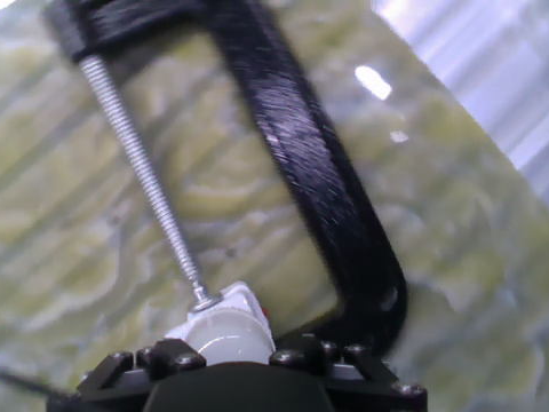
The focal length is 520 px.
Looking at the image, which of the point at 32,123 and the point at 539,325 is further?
the point at 539,325

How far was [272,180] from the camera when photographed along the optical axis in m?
0.35

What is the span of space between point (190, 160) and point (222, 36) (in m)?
0.09

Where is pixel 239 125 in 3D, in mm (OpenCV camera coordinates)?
(-24, -55, 351)

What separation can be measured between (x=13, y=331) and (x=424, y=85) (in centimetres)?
32.4

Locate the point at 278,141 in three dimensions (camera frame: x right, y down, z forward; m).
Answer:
(0.003, -0.043, 0.340)

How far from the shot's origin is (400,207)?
35.8 centimetres

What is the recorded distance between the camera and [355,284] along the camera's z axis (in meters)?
0.34

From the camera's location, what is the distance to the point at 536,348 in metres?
0.36

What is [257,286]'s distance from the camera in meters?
0.35

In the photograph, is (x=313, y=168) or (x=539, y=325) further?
(x=539, y=325)

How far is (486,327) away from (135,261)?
242 millimetres

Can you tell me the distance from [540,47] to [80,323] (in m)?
0.37

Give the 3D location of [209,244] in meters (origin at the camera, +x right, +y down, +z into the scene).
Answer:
(-0.044, 0.026, 0.349)

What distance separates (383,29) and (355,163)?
0.308 ft

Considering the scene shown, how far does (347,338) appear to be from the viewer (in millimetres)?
338

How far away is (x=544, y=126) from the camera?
368mm

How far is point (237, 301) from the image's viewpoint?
31.1 cm

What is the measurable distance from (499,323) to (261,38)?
0.25m

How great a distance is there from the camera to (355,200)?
34.2cm
